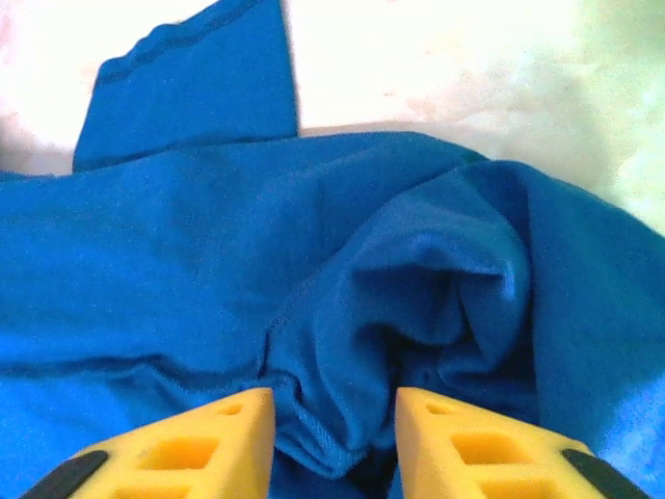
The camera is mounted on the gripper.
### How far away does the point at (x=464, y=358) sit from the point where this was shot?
12.6 cm.

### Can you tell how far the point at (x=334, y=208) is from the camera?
16.7 cm.

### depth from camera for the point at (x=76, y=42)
28.8 cm.

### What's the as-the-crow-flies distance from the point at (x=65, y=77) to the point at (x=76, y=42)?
2.6 cm.

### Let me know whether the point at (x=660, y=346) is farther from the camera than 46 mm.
Yes.

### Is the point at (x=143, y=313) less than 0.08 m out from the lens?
No.

